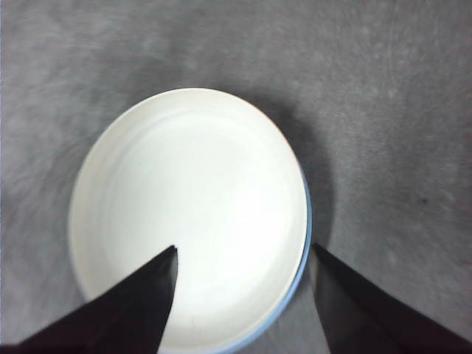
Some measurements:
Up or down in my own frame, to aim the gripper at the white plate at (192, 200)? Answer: down
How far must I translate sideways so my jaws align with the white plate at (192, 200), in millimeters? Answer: left by 42 millimeters
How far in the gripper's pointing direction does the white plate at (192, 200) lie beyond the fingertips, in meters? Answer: 0.149 meters
